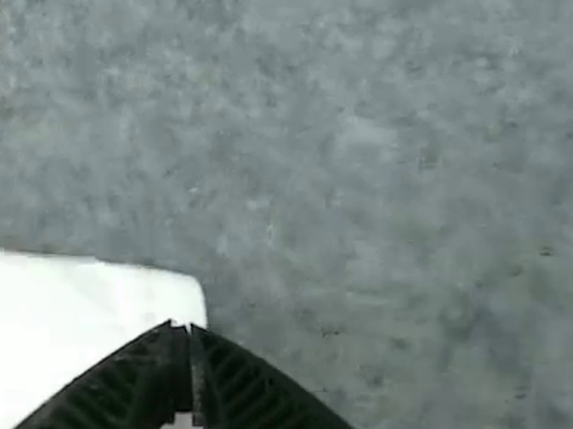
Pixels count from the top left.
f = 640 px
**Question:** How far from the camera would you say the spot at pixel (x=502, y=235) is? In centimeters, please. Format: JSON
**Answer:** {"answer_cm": 17.6}

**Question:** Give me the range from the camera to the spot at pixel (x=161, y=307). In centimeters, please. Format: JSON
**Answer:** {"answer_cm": 14.7}

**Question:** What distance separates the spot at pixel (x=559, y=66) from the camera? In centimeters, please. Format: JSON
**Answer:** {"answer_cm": 19.3}

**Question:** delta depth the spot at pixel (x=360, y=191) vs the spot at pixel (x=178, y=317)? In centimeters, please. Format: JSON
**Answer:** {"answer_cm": 2.2}

